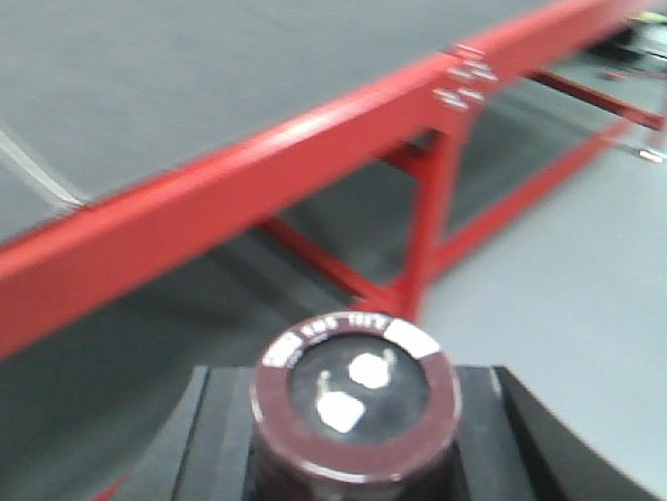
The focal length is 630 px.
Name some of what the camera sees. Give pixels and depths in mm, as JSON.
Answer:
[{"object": "cylindrical capacitor", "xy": [356, 396], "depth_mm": 96}]

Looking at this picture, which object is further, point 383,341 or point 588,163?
point 588,163

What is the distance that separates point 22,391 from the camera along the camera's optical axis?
1344mm

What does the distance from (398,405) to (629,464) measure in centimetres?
125.0

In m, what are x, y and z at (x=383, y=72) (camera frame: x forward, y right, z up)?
(0.876, 0.070, 0.247)

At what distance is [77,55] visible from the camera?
87.8cm

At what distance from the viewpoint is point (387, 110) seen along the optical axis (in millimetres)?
854

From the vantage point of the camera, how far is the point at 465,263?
155.3 cm

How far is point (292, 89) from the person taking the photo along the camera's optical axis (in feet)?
2.72

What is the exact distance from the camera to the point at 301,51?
0.92m

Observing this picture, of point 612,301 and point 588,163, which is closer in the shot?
point 612,301

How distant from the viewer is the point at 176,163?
694 millimetres

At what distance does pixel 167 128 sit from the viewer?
74.7 cm

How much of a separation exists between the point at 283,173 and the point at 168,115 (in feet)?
0.51

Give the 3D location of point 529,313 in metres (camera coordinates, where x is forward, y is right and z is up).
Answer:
(1.430, 0.443, -0.142)

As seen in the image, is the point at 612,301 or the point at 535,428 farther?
the point at 612,301

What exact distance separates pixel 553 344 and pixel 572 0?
2.283 feet

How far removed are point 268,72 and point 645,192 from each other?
4.338 ft
